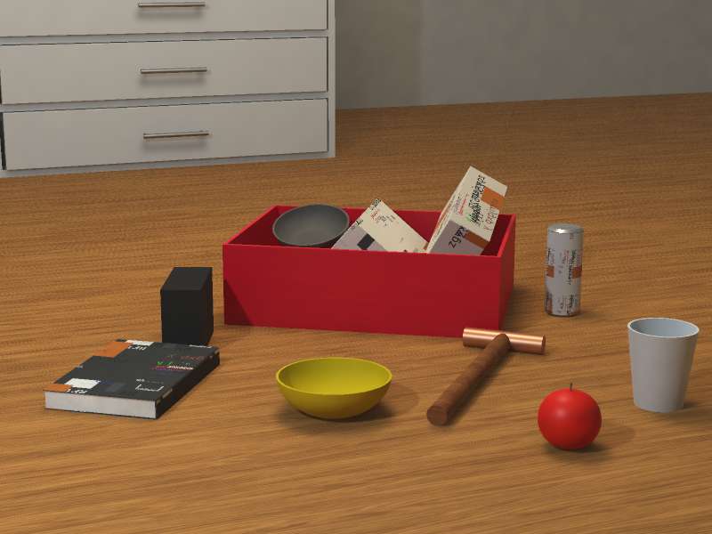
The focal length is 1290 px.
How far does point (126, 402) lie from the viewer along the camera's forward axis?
1.512m

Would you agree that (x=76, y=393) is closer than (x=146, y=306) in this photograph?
Yes

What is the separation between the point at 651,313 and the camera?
1946mm

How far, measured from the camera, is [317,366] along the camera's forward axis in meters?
1.588

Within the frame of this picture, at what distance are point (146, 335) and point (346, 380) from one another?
382 mm

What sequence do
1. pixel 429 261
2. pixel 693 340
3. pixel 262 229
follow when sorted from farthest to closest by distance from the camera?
pixel 262 229, pixel 429 261, pixel 693 340

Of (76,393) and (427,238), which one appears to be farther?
(427,238)

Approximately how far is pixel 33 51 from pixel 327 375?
1.736 m

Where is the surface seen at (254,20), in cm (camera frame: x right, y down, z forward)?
(-25.2, -61.3, 321.1)

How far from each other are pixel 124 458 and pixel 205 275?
43.7 cm

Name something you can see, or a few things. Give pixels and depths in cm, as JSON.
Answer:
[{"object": "cup", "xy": [660, 361], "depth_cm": 151.0}]

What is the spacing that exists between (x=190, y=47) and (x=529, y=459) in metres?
2.016

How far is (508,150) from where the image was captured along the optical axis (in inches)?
137.85

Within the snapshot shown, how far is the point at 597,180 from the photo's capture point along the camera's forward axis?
10.045 feet

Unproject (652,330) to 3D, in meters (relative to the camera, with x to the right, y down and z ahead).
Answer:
(0.363, 0.078, 1.576)

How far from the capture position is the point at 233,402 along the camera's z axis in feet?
5.126

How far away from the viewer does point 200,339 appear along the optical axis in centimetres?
172.3

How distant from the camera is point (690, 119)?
414.2 cm
